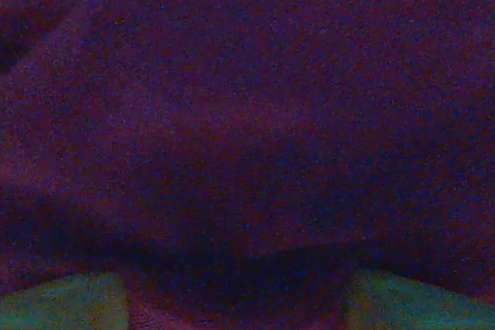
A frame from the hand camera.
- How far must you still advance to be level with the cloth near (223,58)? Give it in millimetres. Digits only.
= 11
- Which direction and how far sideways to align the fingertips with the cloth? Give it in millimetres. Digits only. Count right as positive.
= -2
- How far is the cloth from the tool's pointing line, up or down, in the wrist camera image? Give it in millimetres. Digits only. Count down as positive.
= -43
